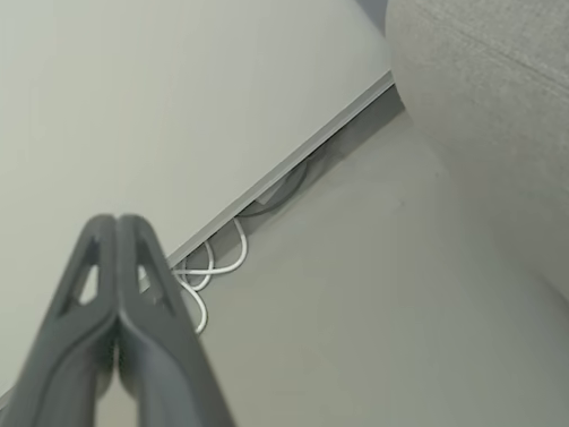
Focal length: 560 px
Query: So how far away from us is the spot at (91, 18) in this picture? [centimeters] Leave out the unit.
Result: 62.0
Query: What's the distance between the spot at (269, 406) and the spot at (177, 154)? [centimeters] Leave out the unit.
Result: 34.5
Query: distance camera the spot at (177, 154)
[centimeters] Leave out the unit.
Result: 76.0
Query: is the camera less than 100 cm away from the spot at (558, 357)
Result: Yes
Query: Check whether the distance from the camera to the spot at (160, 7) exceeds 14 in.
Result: Yes
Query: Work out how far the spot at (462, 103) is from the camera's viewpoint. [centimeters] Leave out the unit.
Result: 36.0
